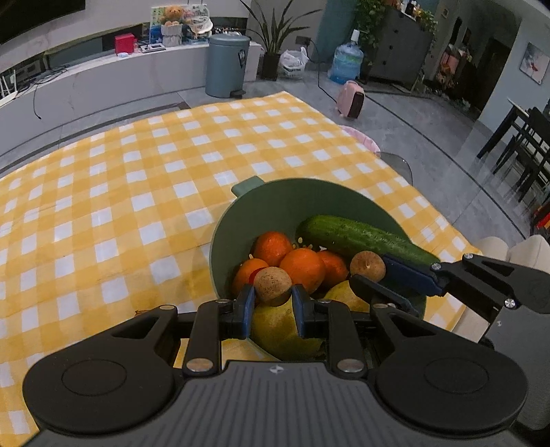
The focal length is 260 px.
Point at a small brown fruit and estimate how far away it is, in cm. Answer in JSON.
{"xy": [272, 286], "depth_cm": 14.8}
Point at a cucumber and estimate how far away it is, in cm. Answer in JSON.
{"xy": [361, 237], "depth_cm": 23.4}
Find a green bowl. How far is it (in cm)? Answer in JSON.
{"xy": [275, 203], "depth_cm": 26.5}
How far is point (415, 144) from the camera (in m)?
1.573
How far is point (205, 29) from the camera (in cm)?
130.0
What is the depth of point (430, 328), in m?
0.072
